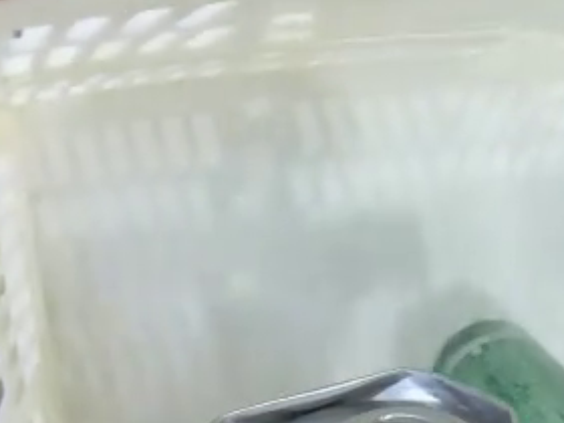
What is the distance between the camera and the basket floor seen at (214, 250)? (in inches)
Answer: approximately 10.9 inches
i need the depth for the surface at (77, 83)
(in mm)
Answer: approximately 240 millimeters
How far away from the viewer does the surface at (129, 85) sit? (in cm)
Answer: approximately 26.6 centimeters
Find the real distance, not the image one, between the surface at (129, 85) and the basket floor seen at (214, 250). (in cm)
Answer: approximately 7.0 centimeters
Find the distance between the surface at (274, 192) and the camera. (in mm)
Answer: approximately 277 millimeters
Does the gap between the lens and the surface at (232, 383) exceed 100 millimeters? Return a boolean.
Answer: true
